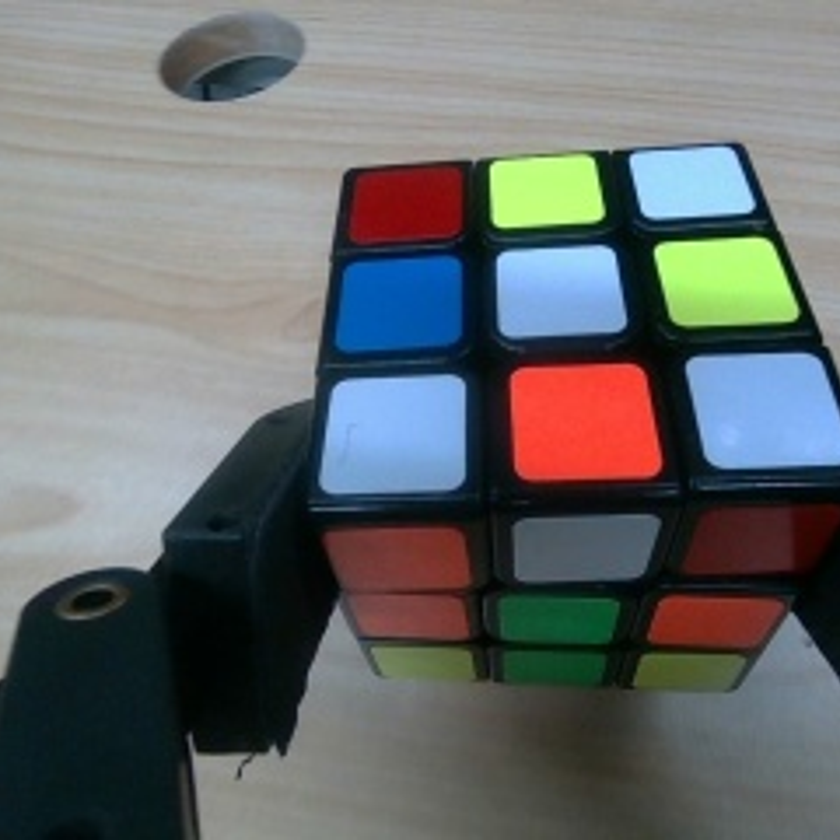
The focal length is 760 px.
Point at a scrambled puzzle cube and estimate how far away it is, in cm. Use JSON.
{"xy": [589, 488], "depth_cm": 7.1}
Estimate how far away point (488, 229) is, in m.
0.090
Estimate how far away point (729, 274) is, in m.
0.084
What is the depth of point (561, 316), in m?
0.082
